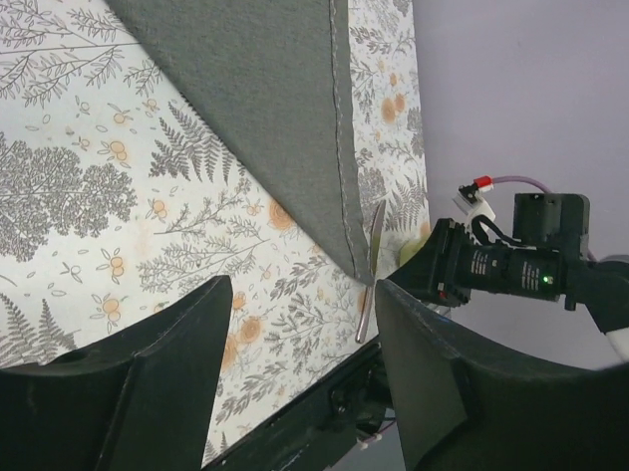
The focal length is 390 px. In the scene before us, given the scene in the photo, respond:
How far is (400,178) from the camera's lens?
2.172 ft

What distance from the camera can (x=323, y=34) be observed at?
0.501m

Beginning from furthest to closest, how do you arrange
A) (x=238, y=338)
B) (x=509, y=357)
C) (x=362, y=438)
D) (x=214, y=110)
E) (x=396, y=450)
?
(x=396, y=450) → (x=362, y=438) → (x=238, y=338) → (x=214, y=110) → (x=509, y=357)

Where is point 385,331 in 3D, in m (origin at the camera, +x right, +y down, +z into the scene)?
(0.024, 0.032, 0.131)

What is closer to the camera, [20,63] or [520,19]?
[20,63]

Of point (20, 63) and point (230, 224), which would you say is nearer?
point (20, 63)

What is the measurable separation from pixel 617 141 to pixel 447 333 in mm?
659

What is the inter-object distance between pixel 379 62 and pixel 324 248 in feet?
1.013

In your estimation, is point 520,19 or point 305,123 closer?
point 305,123

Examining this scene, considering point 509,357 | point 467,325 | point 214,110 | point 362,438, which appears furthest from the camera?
point 467,325

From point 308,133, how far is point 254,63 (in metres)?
0.106

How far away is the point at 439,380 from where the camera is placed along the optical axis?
7.8 cm

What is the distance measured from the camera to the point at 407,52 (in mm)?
663

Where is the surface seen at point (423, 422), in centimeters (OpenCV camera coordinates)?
(2.5, 4.3, 8.9)

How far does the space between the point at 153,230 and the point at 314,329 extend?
0.256 metres

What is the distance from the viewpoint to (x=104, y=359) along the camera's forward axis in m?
0.070

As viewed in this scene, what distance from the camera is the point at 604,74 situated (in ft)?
1.868

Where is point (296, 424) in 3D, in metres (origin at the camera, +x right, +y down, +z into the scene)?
(-0.023, 0.242, 0.495)

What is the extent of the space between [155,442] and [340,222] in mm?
474

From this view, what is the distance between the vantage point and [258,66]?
425mm

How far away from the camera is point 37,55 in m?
0.276

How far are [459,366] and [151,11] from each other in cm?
38.1

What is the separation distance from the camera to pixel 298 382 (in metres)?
0.495
